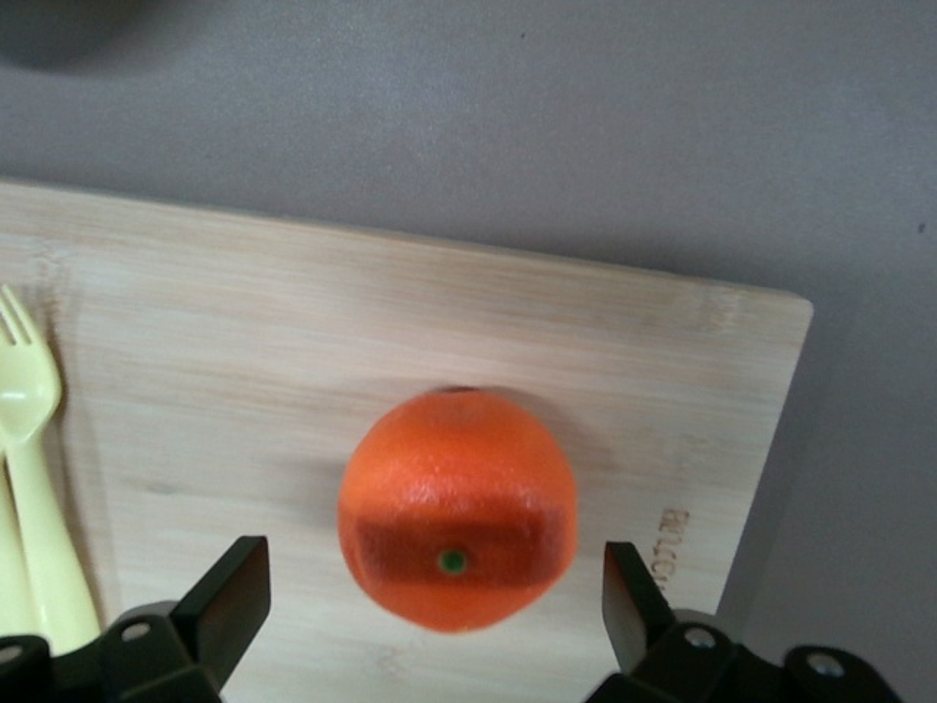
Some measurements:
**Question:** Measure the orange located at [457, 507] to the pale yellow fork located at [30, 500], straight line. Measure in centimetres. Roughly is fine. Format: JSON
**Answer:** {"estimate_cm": 17}

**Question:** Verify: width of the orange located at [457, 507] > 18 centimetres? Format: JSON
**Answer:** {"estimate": false}

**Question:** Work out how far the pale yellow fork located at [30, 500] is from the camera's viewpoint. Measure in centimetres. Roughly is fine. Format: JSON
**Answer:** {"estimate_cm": 21}

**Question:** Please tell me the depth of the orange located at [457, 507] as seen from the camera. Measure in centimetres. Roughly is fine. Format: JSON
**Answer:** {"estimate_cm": 16}

